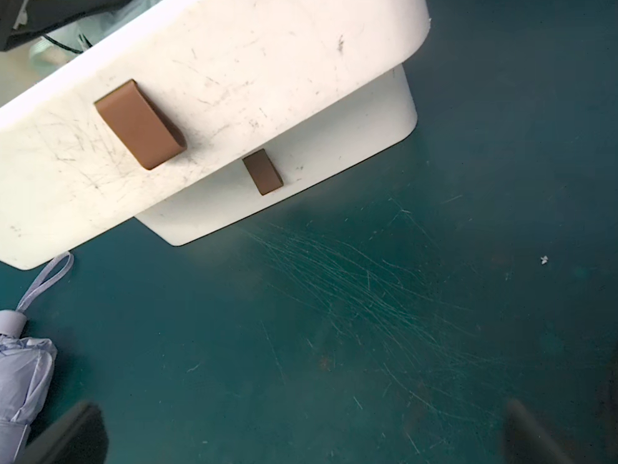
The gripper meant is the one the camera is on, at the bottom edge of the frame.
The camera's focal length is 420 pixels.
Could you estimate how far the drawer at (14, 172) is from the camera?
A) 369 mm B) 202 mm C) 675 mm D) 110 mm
B
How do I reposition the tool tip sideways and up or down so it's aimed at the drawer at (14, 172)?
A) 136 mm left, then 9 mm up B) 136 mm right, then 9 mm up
A
